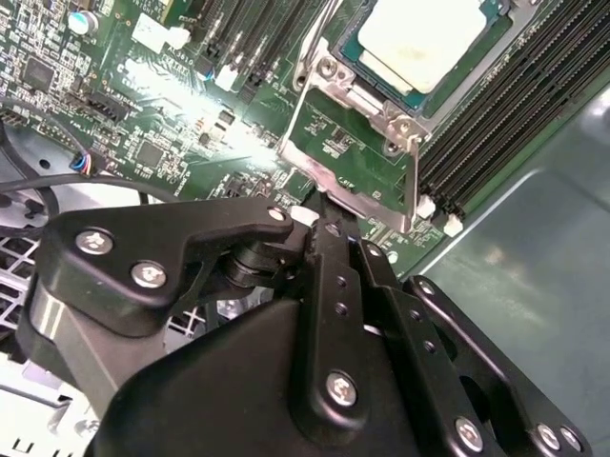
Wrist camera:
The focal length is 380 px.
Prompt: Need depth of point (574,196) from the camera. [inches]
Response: 7

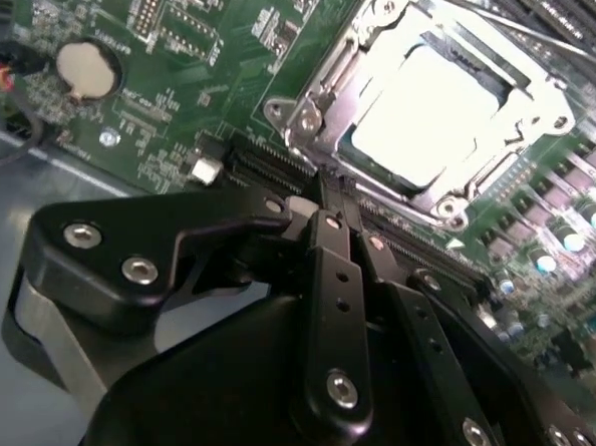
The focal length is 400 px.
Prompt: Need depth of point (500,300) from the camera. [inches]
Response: 7

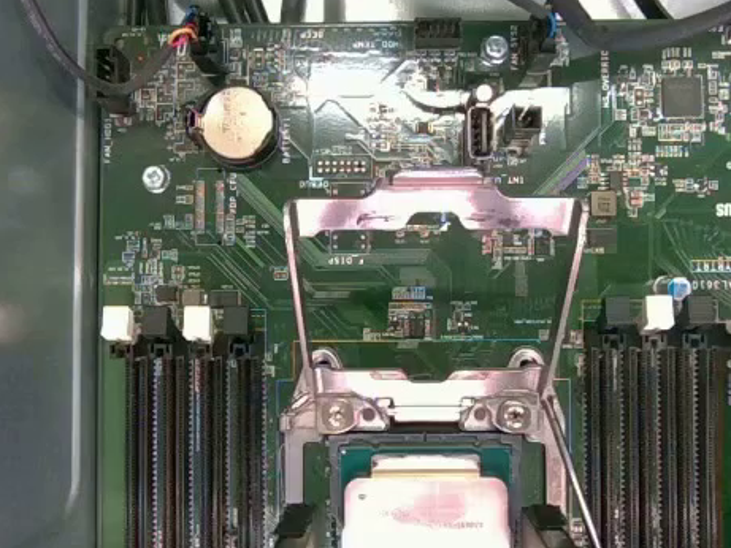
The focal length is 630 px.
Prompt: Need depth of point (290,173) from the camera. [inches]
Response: 7

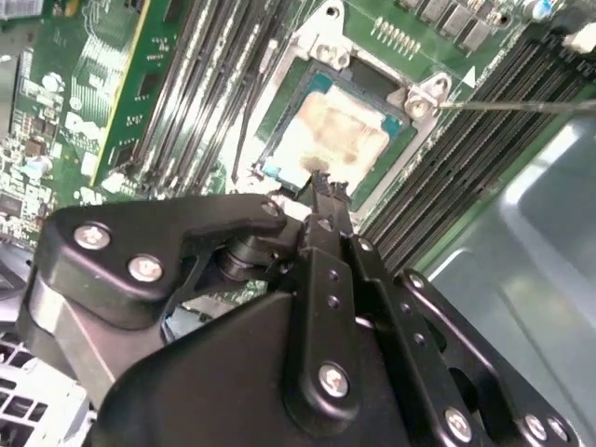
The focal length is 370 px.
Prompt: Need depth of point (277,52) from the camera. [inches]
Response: 6

